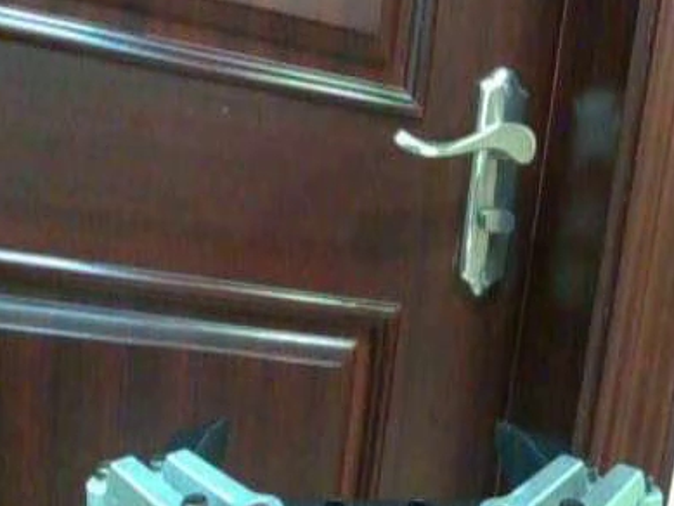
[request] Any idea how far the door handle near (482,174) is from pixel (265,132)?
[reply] About 17.6cm apart.
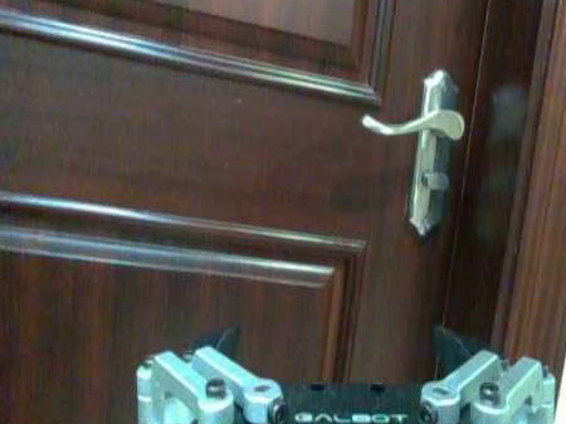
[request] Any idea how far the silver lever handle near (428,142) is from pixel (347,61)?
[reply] About 11.3cm apart.
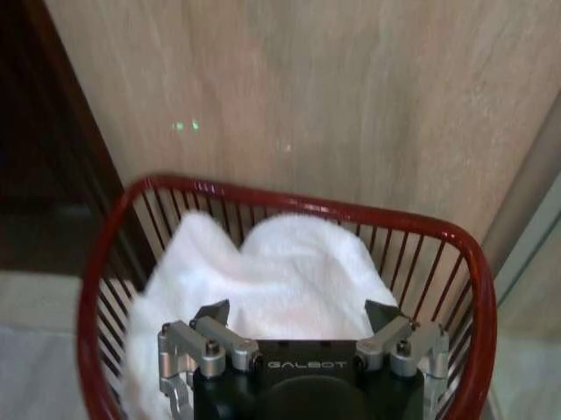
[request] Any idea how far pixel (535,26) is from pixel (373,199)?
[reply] About 17.1cm apart.
